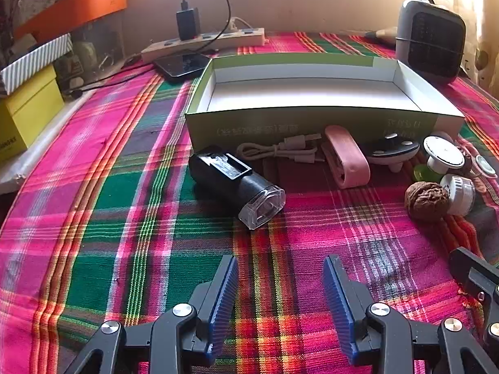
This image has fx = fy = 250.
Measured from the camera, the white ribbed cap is 13.0 cm away.
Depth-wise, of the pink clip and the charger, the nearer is the pink clip.
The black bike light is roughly 2.5 cm across.
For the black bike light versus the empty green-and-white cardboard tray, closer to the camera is the black bike light.
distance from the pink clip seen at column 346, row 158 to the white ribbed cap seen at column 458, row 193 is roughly 7.8 cm
